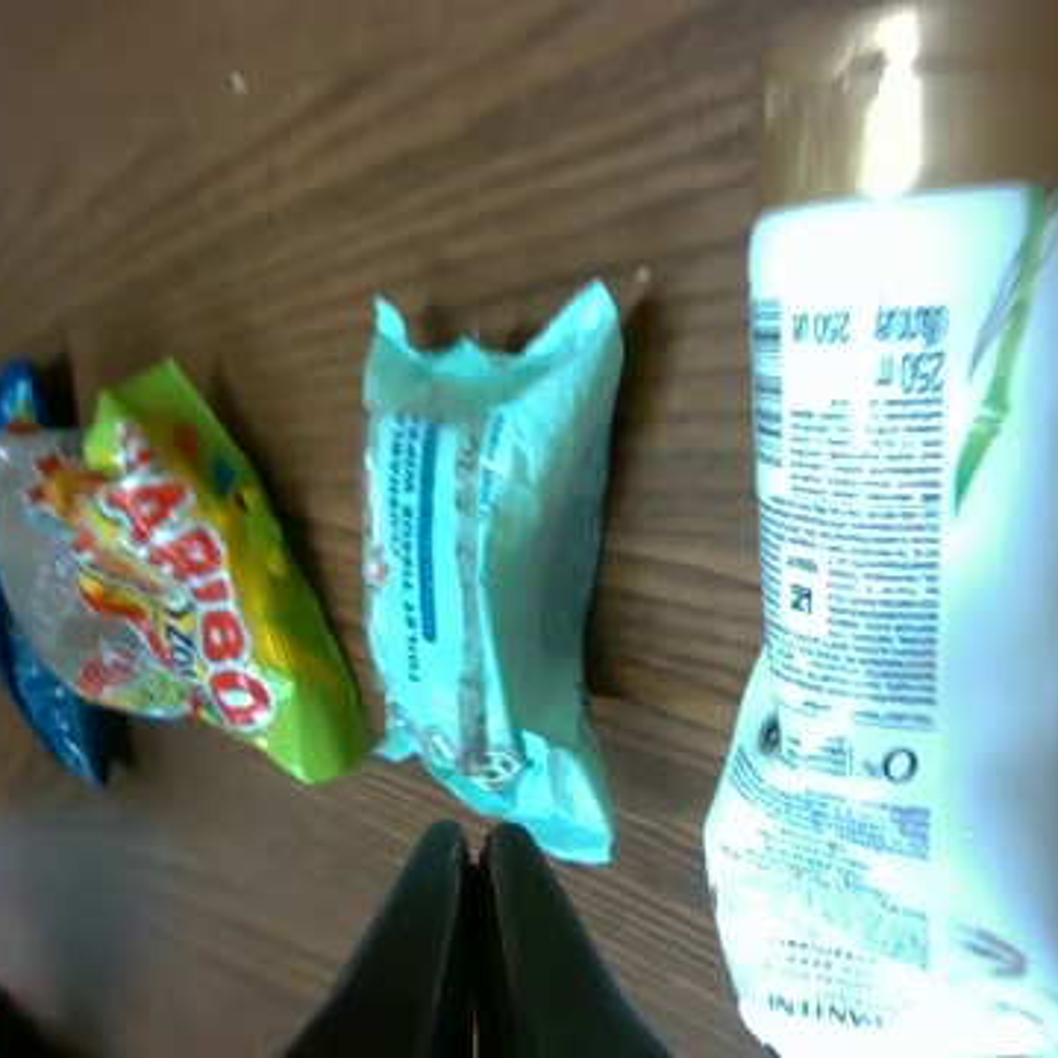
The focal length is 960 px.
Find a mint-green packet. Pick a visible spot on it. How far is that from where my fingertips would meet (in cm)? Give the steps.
Where the fingertips would meet: pixel (468, 875), depth ≈ 9.5 cm
Mint-green packet: pixel (489, 421), depth ≈ 19.2 cm
Forward = object depth - fingertip depth = 19.2 - 9.5 = 9.7 cm
Right of the fingertips ≈ 0.4 cm
Down from the fingertips ≈ -5.6 cm
Straight-line distance = √(forward² + right² + down²) = √(9.7² + 0.4² + (-5.6)²) = 11.2 cm
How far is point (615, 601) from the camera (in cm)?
22.8
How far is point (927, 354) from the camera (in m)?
0.129
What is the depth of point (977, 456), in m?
0.131
